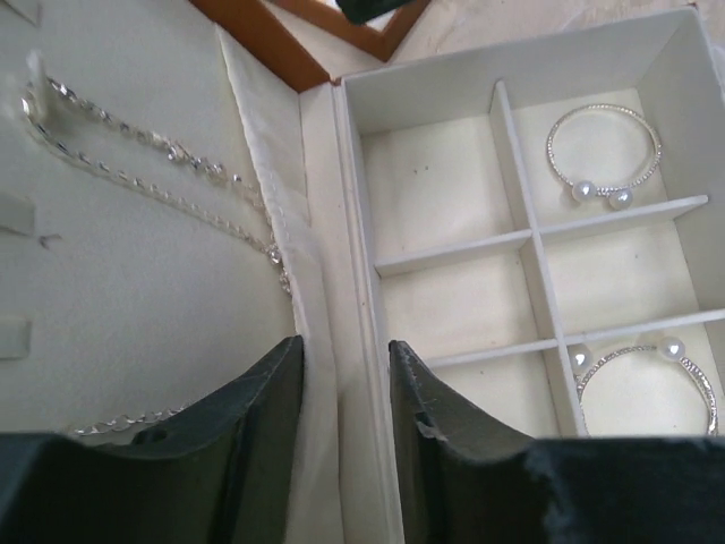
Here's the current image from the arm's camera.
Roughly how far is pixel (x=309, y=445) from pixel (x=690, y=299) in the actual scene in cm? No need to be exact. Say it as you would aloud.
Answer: Twenty-one centimetres.
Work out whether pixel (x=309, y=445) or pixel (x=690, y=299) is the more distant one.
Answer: Pixel (x=690, y=299).
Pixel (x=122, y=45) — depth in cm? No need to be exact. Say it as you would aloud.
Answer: Twelve centimetres.
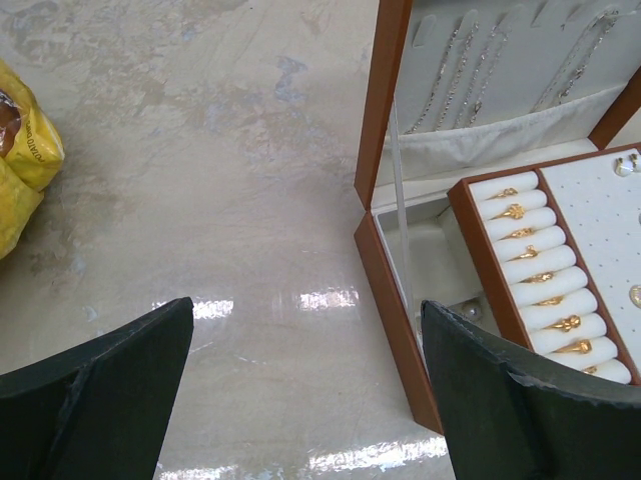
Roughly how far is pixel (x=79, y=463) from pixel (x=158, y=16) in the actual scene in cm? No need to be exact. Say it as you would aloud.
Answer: Forty-six centimetres.
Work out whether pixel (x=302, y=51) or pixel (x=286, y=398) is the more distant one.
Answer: Pixel (x=302, y=51).
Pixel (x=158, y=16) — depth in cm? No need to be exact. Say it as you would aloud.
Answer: Forty-one centimetres.
